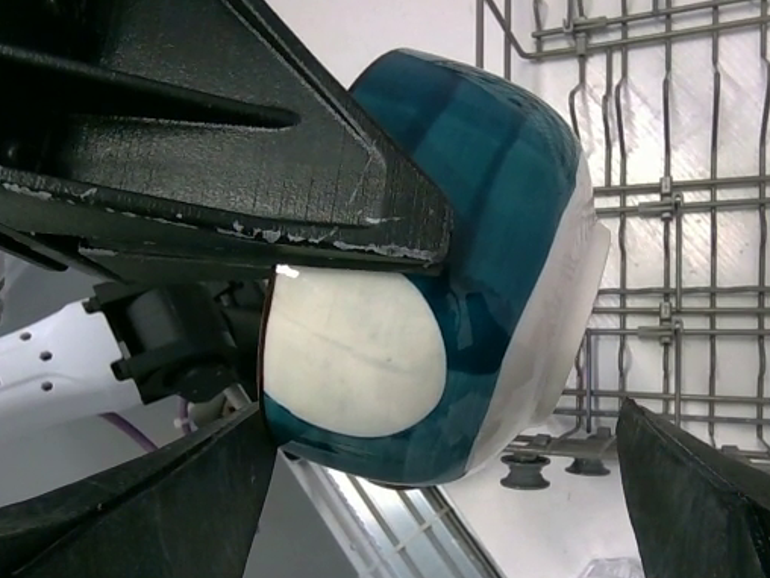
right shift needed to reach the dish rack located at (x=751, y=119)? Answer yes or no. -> Yes.
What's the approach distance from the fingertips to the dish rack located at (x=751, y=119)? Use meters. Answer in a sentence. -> Counting only the direction the gripper points, the dish rack located at (x=751, y=119) is ahead of the jaw tips by 0.275 m.
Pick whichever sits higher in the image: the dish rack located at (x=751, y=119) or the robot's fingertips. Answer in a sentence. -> In the image, the dish rack located at (x=751, y=119) appears higher than the robot's fingertips.
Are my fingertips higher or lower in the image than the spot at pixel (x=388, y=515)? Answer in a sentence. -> In the image, the fingertips appear higher than the spot at pixel (x=388, y=515).
